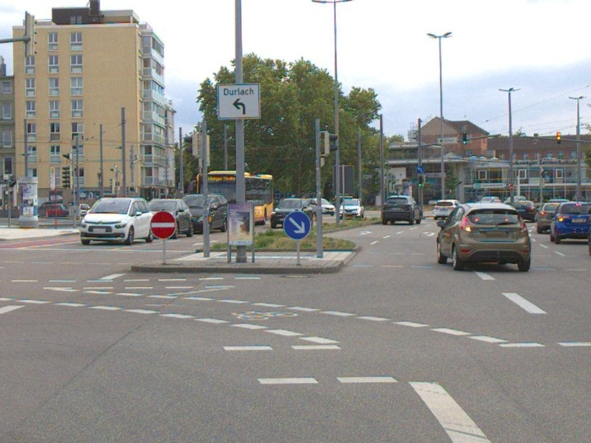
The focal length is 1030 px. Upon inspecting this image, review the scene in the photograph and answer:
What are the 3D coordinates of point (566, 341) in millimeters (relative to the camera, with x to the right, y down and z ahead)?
(2960, 1252, 11406)

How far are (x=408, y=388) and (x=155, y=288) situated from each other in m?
9.97

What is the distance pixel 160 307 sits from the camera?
14512 mm

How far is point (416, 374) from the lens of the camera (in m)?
9.17

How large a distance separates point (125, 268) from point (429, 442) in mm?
16836

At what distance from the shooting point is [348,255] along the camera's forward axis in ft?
92.6

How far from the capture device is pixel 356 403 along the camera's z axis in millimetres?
7857

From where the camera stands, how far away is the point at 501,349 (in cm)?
1082

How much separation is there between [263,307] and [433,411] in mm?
7165

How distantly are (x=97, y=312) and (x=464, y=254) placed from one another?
10593 mm

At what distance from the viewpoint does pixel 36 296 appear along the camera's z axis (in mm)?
16140

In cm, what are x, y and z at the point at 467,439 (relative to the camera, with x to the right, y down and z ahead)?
(111, 134, 674)

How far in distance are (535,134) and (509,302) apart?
64167mm

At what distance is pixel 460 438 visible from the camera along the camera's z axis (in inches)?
269

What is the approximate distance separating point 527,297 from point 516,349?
224 inches

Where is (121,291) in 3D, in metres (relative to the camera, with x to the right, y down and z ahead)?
(-2.92, 1.12, 17.24)

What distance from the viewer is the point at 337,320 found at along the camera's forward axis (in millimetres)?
13148

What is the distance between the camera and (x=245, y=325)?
12531mm
